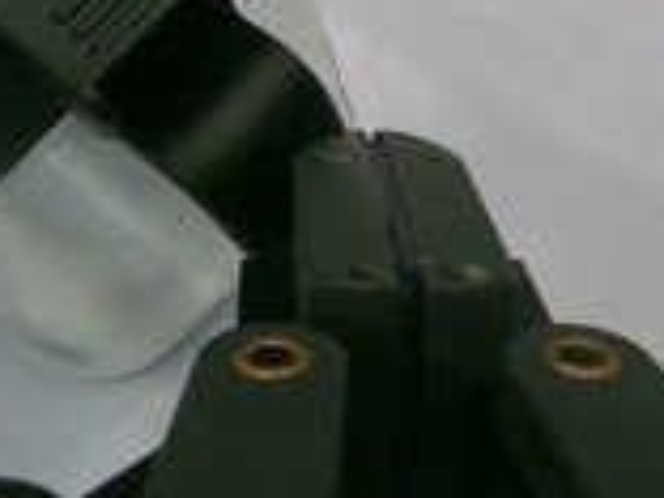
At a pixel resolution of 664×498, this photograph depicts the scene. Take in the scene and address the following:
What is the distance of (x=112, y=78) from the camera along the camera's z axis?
0.10 meters

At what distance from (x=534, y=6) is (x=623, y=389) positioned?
0.415 feet

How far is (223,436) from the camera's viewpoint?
62 mm

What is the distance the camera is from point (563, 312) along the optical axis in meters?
0.15

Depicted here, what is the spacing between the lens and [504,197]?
0.16 m

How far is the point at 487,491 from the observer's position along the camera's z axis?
0.08m

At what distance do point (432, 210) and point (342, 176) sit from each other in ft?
0.03

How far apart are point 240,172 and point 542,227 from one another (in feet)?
0.27

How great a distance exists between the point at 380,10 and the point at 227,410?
138 mm

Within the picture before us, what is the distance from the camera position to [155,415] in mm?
161

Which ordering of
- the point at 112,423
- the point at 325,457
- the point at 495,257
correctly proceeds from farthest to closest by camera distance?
the point at 112,423 > the point at 495,257 > the point at 325,457

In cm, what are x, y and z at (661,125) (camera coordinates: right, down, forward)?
(5.8, -2.2, 16.3)

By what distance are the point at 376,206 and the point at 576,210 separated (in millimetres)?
81

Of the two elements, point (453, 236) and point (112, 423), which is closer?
point (453, 236)

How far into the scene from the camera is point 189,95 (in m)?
0.09

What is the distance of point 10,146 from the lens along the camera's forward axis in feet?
0.35

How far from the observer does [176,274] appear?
148 mm

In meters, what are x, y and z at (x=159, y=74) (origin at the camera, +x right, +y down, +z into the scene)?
(-0.016, -0.016, 0.083)

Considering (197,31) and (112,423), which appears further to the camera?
(112,423)

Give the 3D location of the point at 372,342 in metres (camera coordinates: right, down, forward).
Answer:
(0.003, 0.008, 0.077)

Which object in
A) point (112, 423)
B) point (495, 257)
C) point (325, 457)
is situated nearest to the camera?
point (325, 457)
